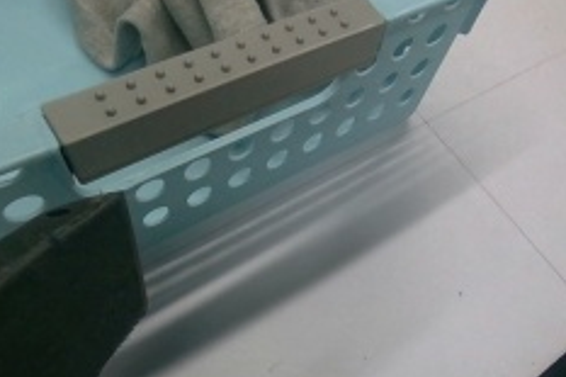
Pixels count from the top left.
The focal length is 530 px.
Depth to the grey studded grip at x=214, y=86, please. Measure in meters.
about 0.108 m
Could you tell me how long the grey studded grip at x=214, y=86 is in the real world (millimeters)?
about 77 mm
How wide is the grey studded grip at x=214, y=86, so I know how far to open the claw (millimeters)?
about 16 mm
